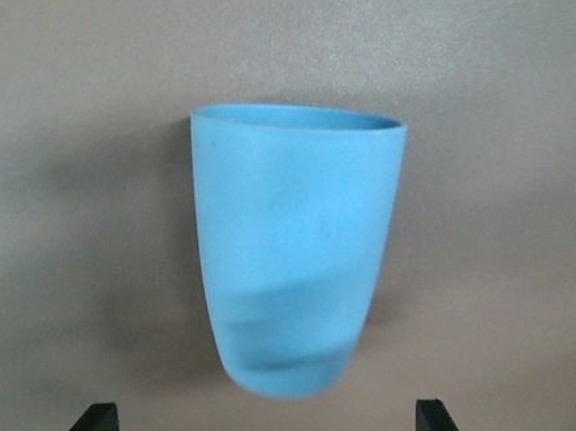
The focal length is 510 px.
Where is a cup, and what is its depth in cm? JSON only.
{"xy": [296, 181], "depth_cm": 16.1}
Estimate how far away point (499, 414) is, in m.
0.25
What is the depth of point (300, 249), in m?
0.17
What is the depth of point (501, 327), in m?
0.24
